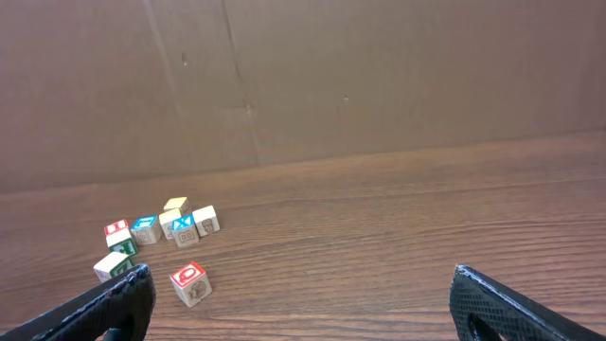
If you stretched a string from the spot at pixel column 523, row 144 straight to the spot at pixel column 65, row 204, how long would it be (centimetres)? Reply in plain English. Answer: 91.2cm or so.
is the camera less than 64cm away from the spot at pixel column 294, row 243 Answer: yes
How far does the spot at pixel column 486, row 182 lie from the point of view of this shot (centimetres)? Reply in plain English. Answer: Estimated at 46.7cm.
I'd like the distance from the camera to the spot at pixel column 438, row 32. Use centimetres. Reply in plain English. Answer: Approximately 52.2cm.
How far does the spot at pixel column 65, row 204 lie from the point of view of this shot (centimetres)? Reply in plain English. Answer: 63.5cm or so.
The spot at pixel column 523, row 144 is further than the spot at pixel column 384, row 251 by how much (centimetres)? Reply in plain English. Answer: 19.5cm more distance.
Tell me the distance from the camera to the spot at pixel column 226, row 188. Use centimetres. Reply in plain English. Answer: Approximately 58.3cm.
